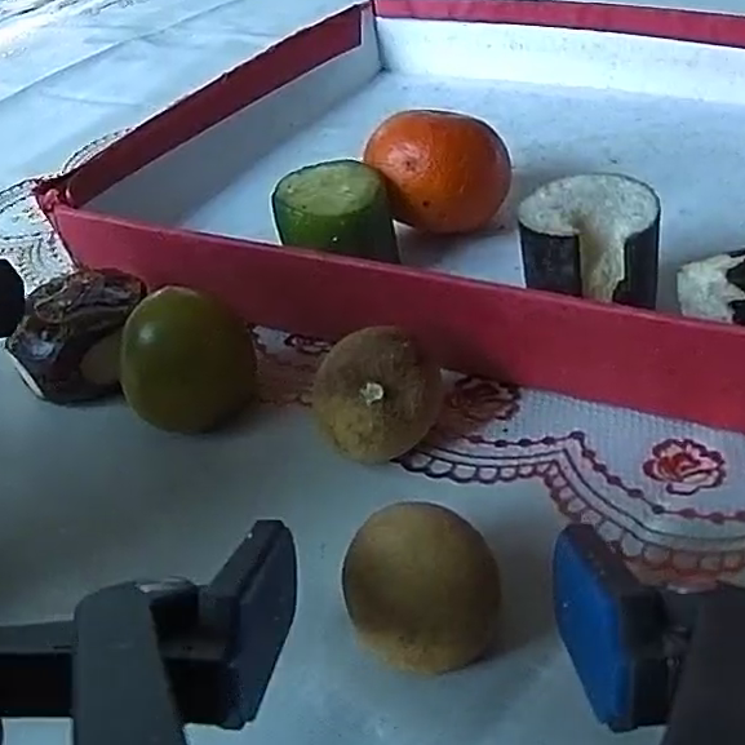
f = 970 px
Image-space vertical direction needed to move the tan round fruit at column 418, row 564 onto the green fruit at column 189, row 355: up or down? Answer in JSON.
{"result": "up"}
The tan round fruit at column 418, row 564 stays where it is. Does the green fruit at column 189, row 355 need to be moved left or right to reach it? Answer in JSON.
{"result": "right"}
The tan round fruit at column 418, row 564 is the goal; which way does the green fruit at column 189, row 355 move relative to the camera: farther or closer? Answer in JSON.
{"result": "closer"}
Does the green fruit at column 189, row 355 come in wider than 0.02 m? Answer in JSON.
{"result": true}
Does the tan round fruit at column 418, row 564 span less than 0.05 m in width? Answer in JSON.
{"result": true}
